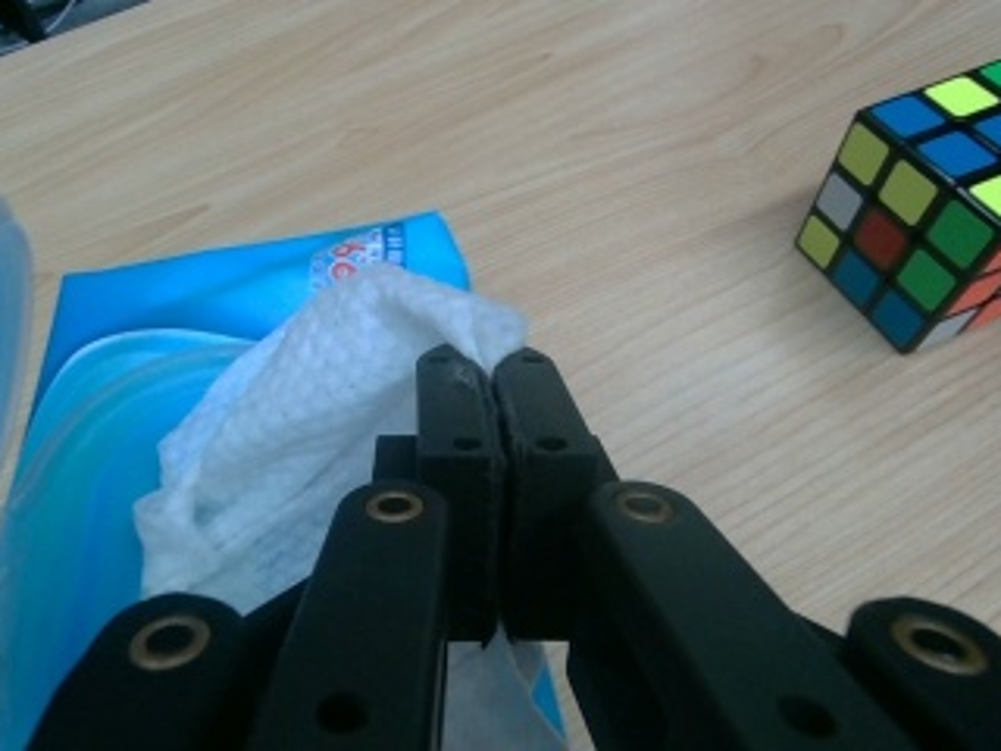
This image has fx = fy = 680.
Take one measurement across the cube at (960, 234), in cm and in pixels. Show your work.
True size ≈ 7.3 cm
Edges: (909, 91), (990, 318)
Size in the image = √((990 - 909)² + (318 - 91)²) = 241 px
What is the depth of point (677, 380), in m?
0.221
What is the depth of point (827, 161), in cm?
26.5
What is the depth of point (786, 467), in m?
0.201
